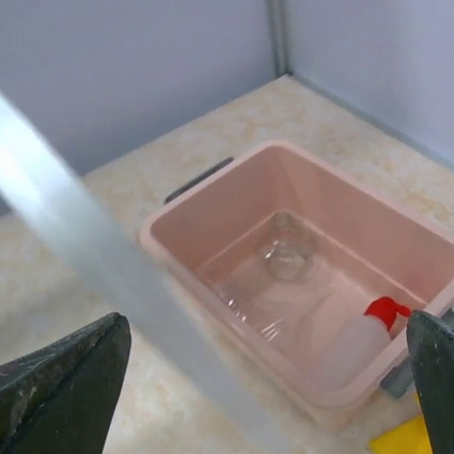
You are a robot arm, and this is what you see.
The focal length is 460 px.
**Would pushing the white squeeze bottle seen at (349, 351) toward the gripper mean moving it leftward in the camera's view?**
yes

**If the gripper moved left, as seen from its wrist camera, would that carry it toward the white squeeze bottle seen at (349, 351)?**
no

